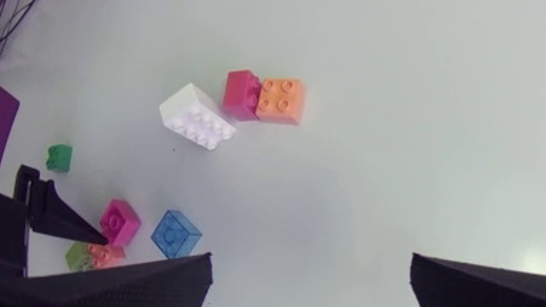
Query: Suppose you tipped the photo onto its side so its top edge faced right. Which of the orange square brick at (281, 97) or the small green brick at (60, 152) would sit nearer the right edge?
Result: The orange square brick
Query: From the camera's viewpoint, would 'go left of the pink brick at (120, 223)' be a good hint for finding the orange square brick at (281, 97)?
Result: No
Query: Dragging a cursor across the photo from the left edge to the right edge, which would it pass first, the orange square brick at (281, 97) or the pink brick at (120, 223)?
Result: The pink brick
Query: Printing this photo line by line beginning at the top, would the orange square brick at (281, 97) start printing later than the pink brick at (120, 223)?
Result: No
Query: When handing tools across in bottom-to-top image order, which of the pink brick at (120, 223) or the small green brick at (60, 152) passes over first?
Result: The pink brick
